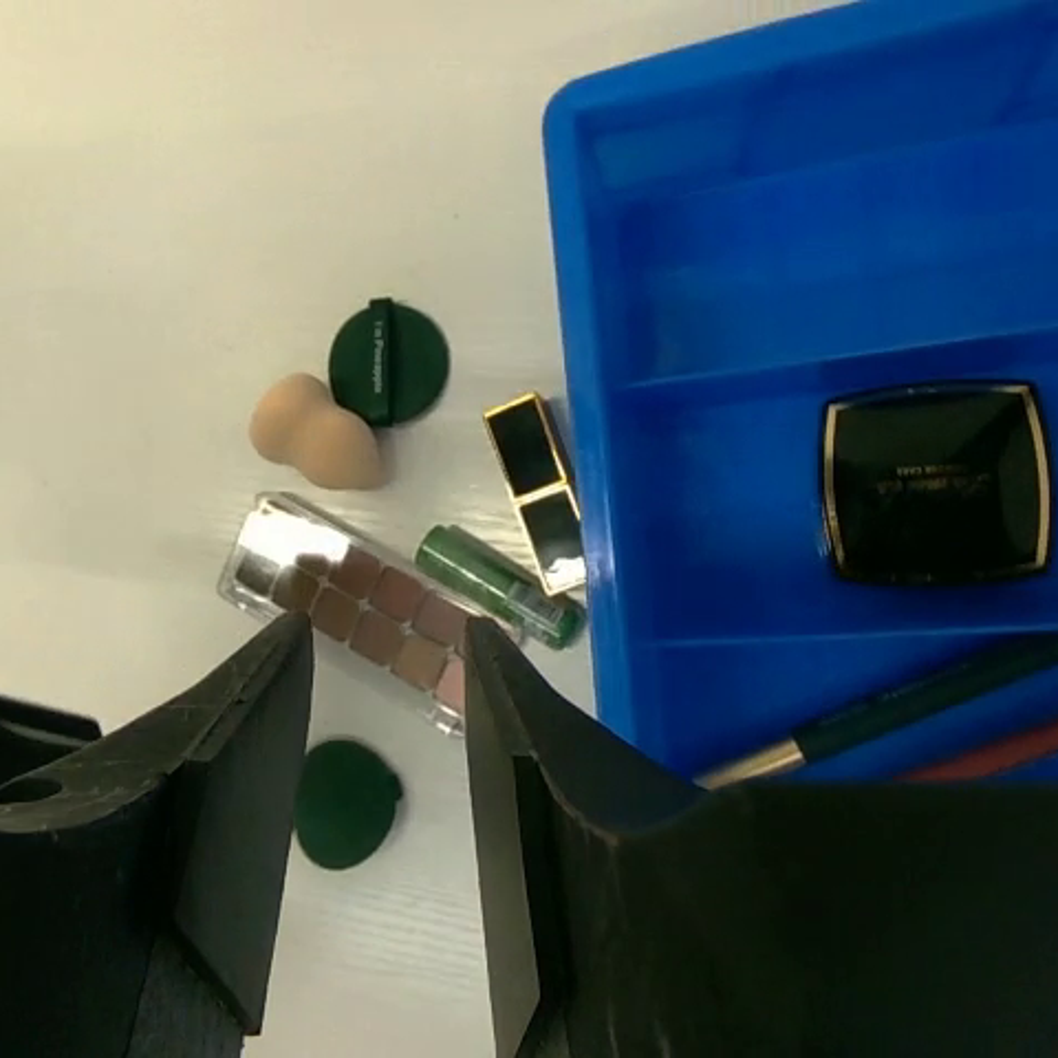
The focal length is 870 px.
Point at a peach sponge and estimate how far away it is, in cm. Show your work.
Location: (318, 430)
Opposite edges: (265, 393), (365, 489)
Span in the image = √((365 - 265)² + (489 - 393)²) = 139 px
Physical span ≈ 5.6 cm
Depth = focal length · physical span / span in the image = 870 · 5.6 / 139 = 35.1 cm
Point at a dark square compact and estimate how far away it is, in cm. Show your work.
Location: (931, 483)
Opposite edges: (936, 386), (936, 585)
Span in the image = 585 - 386 = 199 px
Physical span ≈ 6.4 cm
Depth = focal length · physical span / span in the image = 870 · 6.4 / 199 = 28.0 cm
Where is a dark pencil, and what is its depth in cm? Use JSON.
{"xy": [895, 706], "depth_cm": 28.6}
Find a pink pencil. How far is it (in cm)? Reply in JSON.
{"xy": [1017, 750], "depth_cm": 27.5}
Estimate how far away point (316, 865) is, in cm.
37.4
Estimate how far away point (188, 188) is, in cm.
40.2
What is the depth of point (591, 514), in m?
0.25
